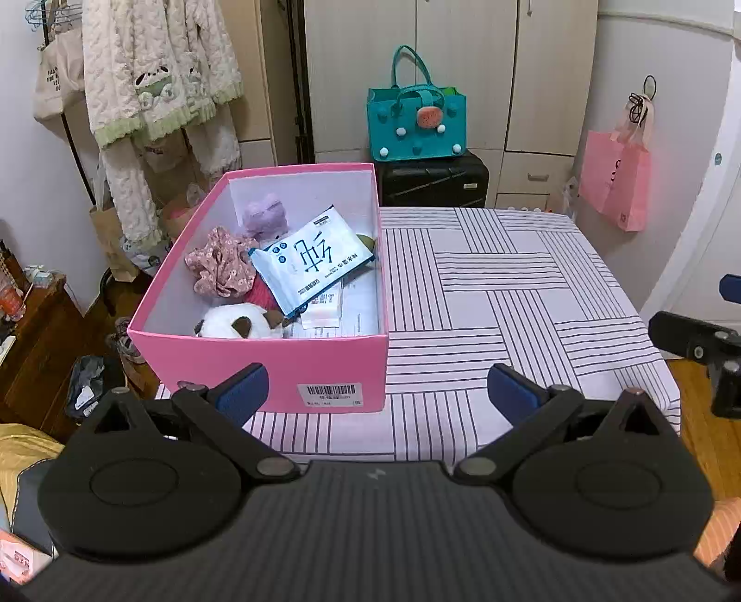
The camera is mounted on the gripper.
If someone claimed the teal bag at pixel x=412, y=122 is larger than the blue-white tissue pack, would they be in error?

No

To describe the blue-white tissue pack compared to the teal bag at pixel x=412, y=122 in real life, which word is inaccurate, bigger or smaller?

Bigger

